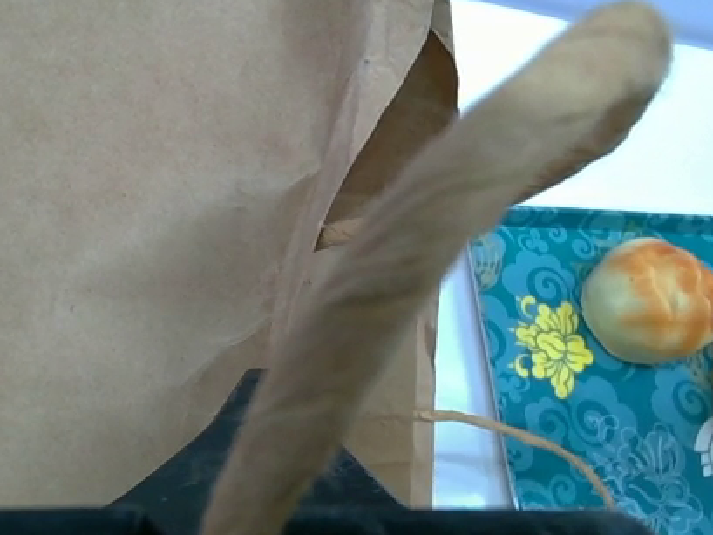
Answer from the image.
How far off is point column 419, row 7 from whoever took this picture? Round it.
0.12 m

So how far away from us is point column 494, row 283 in this picture? Round it.
0.42 m

Checking: how far is point column 382, row 148 from my camera right now? Round it.
0.15 m

I'd like the distance from the camera to point column 525, row 351. Round it.
0.41 m

Quick check: how far is point column 502, row 293 from point column 461, row 14? Round it.
0.23 m

Say whether point column 461, row 14 sits closer to the lens than point column 502, row 293 does. True or false?
false

Depth reading at point column 68, row 253? Round it.
0.20 m

Next, the distance between point column 68, row 253 and point column 382, row 148. Round it.
0.11 m

